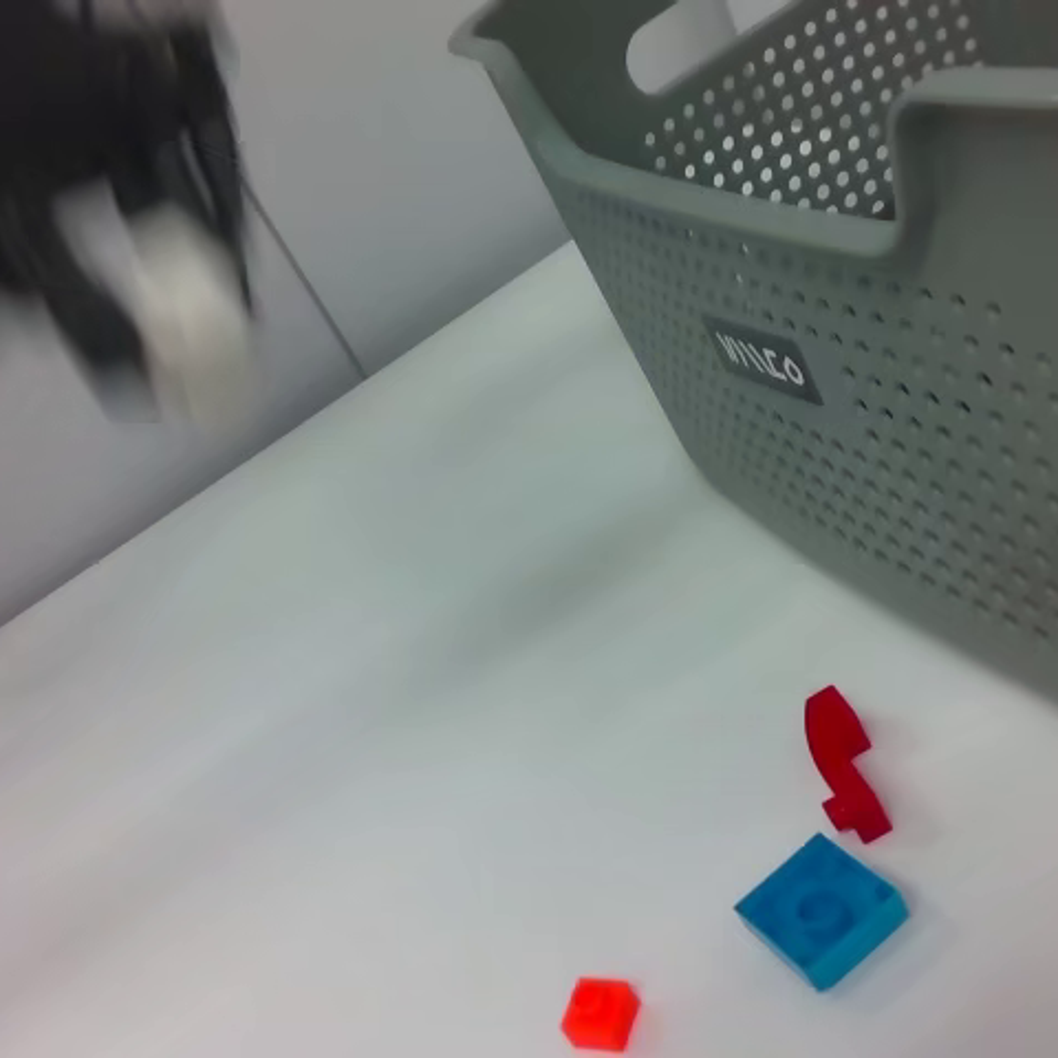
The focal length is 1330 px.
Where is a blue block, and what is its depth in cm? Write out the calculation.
Location: (823, 909)
Endpoints: (780, 953), (865, 867)
Span in pixels = √((865 - 780)² + (953 - 867)²) = 121 px
Physical span ≈ 3.2 cm
Depth = focal length · physical span / span in pixels = 1330 · 3.2 / 121 = 35.2 cm
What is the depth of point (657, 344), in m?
0.474
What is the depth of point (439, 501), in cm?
64.1
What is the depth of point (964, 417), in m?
0.310
